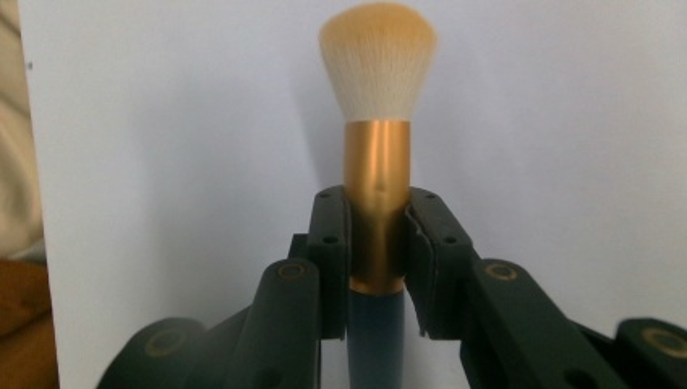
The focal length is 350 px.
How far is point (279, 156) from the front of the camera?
0.144 meters

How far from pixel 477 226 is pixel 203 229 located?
110 millimetres

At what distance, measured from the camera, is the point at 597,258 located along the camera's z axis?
0.136 meters

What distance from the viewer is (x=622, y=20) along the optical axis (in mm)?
145

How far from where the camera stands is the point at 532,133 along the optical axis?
14.1cm

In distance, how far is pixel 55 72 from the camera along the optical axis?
0.498 feet

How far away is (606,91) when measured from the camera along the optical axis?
0.142 meters

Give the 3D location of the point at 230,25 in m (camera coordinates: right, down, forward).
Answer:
(-0.048, -0.072, 0.151)

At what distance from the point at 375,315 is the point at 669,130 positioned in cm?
14.5

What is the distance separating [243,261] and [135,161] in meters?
0.063

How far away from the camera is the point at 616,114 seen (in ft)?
0.462

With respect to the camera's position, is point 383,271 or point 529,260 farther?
point 529,260

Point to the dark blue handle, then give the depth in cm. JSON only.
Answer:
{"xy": [373, 341], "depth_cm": 8.8}

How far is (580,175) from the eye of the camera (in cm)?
13.9

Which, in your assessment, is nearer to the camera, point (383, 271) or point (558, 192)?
point (383, 271)

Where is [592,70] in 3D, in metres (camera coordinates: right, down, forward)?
(0.102, -0.050, 0.143)

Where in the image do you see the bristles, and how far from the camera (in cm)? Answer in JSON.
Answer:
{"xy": [376, 62], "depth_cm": 7.0}

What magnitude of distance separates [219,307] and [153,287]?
0.029 metres
